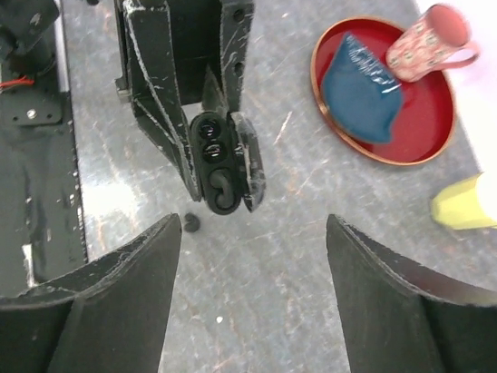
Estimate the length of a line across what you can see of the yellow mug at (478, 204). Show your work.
Physical span ≈ 8.3 cm
Opposite edges: (478, 175), (478, 228)
Apparent span = 228 - 175 = 53 px
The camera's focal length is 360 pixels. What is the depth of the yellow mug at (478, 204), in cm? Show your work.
Distance = focal length * physical span / apparent span = 360 * 8.3 / 53 = 56.4 cm
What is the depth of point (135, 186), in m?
0.493
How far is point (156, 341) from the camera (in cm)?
11.4
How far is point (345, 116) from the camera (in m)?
0.606
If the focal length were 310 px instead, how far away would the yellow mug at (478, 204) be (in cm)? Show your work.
Distance = focal length * physical span / apparent span = 310 * 8.3 / 53 = 48.5 cm
